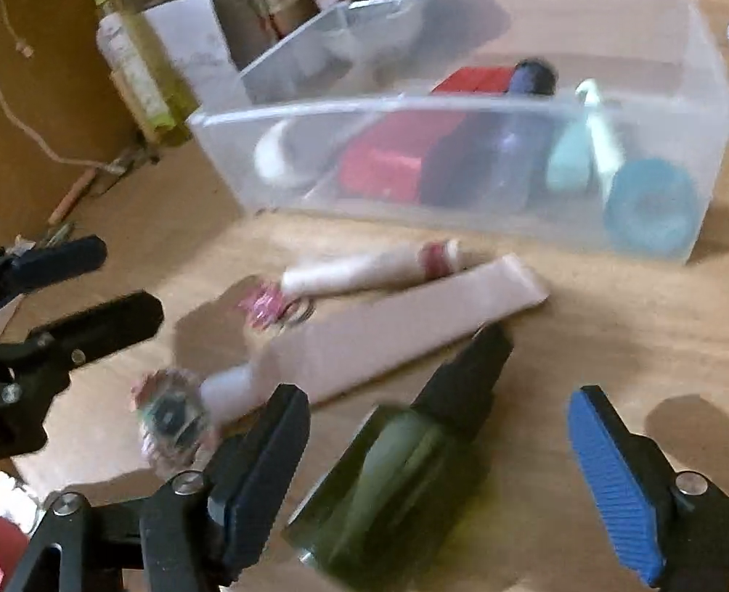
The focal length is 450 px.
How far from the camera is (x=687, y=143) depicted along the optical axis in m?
0.111

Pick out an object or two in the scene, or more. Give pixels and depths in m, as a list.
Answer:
- green bottle [391,497]: 0.105 m

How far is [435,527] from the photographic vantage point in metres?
0.109

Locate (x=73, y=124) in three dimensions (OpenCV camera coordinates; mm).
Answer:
(-358, -196, 426)

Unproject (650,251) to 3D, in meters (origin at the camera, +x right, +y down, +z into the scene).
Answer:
(0.119, -0.018, 0.160)

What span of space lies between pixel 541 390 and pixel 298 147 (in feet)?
0.512

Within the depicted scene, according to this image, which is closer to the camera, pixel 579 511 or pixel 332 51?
pixel 579 511

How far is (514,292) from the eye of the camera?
0.565ft

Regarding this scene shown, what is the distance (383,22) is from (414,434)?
296 mm

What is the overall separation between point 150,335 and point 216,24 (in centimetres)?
27.6

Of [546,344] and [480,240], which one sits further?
[480,240]

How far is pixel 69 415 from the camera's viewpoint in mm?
233

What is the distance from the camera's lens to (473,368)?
13.7 cm

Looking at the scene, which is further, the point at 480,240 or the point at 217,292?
the point at 217,292

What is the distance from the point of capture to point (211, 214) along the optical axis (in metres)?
0.305

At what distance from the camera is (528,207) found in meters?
0.175

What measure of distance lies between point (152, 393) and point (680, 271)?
24.8cm

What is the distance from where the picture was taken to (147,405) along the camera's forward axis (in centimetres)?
19.4
